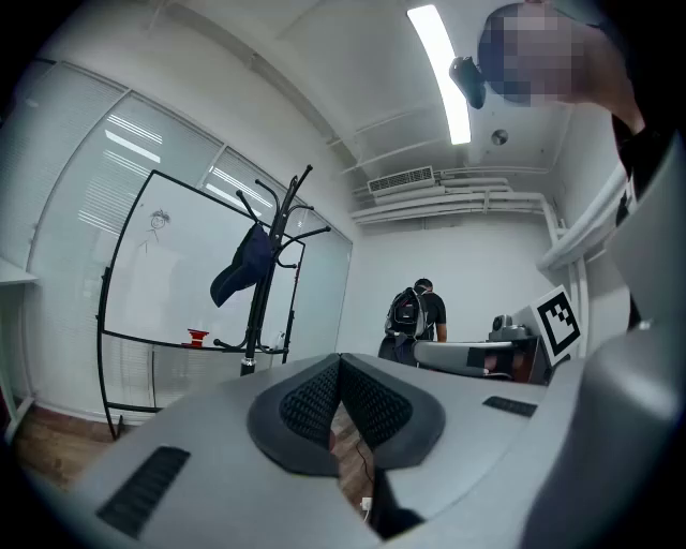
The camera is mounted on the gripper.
estimated depth of pixel (213, 224) - 3ft
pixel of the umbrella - can't see any umbrella
cap in view - yes
viewer distance to pixel (457, 293) - 6ft
